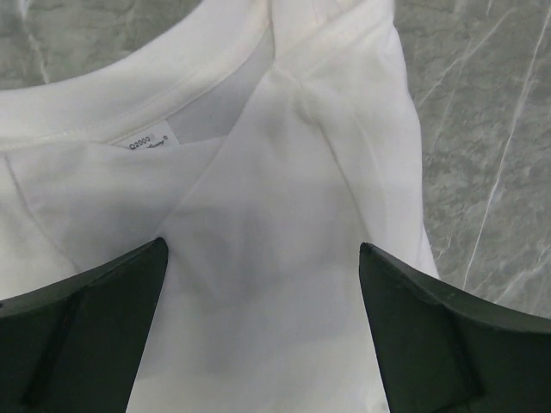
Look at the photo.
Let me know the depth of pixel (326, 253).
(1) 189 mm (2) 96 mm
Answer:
1
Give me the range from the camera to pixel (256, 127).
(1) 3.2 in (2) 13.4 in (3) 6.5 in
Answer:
3
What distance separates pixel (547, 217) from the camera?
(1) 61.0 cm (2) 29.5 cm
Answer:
2
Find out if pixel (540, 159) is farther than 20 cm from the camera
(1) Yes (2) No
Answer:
1
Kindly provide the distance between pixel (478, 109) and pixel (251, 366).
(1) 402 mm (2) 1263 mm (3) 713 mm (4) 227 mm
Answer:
4
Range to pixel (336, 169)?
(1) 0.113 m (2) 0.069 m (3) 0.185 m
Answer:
3
